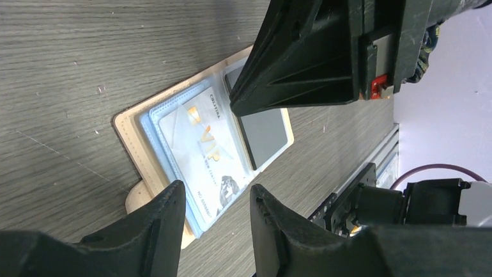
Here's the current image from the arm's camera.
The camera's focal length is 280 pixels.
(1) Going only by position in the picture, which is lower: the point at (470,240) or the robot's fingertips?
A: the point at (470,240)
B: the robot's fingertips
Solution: A
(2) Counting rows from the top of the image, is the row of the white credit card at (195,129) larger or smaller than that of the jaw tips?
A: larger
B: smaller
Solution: B
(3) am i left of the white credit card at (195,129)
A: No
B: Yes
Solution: A
